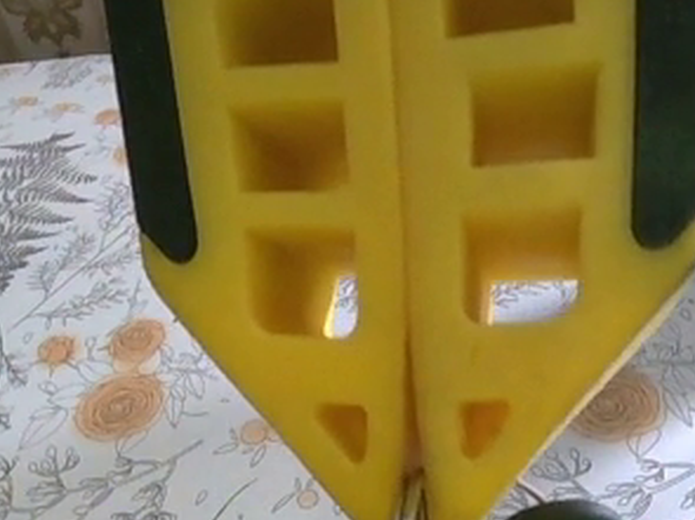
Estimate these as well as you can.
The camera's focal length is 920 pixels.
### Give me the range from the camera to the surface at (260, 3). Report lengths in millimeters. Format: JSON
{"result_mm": 86}

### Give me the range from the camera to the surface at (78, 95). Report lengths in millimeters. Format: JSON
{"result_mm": 634}

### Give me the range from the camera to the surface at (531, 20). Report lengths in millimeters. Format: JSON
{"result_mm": 85}

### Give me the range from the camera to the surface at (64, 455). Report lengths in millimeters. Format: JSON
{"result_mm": 373}

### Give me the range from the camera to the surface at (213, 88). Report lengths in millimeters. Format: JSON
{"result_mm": 84}

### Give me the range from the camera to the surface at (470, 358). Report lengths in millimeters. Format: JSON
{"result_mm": 82}

